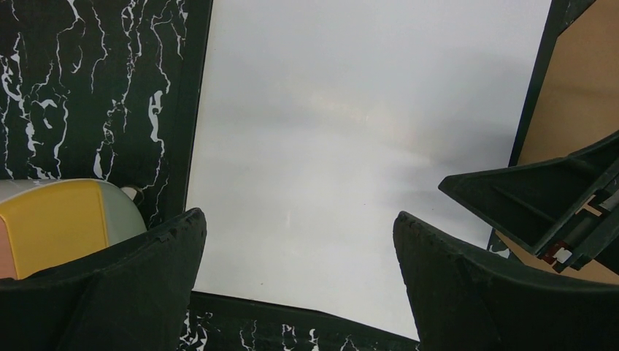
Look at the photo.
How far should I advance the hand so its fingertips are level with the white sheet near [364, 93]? 18.2 cm
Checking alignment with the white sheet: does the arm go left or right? right
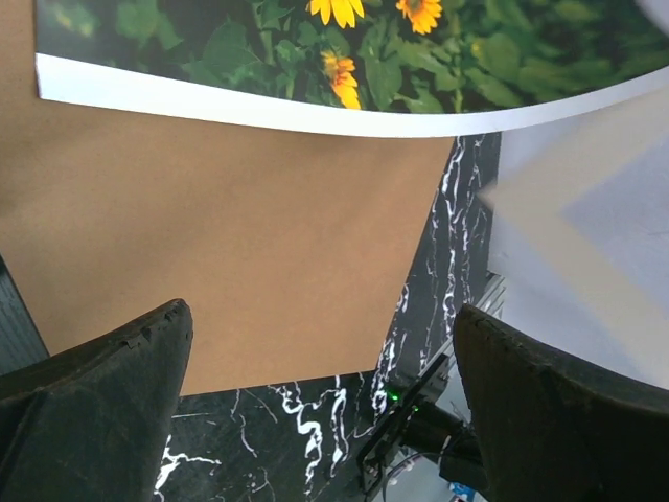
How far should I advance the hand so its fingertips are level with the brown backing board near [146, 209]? 7.4 cm
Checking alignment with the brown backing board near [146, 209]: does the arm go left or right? left
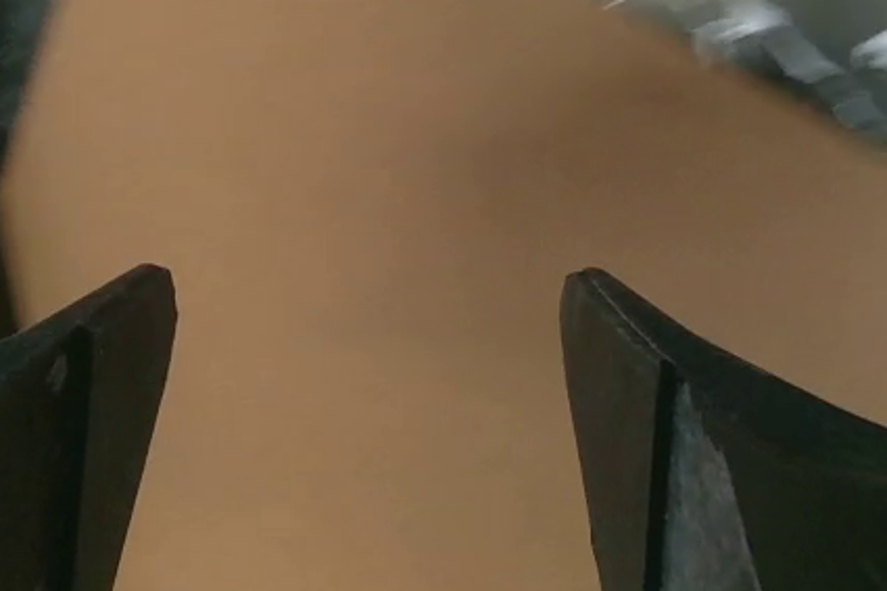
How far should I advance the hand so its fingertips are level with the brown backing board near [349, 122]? 9.9 cm
